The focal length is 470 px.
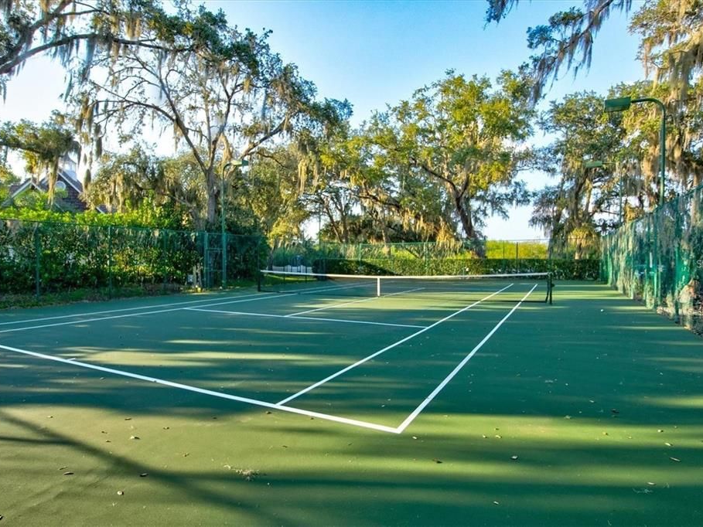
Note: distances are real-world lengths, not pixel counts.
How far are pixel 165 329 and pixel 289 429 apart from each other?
6.12 m

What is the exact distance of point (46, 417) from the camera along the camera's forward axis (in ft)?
13.2

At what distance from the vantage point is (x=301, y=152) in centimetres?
2404

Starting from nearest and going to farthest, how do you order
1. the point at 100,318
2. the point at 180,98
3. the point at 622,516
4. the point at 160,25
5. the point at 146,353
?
the point at 622,516 < the point at 146,353 < the point at 100,318 < the point at 160,25 < the point at 180,98

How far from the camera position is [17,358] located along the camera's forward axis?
640 centimetres

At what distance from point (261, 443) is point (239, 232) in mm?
19949

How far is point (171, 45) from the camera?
18.3 m

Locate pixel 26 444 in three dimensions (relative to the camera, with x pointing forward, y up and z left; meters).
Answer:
(3.46, -1.34, 2.40)

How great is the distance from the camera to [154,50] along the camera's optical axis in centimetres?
1872

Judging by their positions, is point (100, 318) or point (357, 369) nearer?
point (357, 369)

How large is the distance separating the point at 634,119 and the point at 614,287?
691 centimetres

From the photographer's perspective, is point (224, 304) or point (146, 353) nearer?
point (146, 353)

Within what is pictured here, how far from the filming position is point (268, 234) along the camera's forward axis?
115 ft

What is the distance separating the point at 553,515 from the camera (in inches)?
99.1

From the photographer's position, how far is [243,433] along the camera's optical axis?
3.68m

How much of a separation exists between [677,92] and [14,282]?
741 inches

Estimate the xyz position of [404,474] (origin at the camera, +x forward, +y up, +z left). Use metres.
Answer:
(2.98, -1.33, -0.34)

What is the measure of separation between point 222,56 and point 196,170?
14622mm

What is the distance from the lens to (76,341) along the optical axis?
7.75 meters

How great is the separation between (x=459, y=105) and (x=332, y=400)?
80.8ft

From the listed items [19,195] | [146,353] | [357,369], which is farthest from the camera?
[19,195]

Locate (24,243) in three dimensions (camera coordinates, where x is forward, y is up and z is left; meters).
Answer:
(13.55, 0.59, 9.43)

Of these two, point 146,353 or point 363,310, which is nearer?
point 146,353
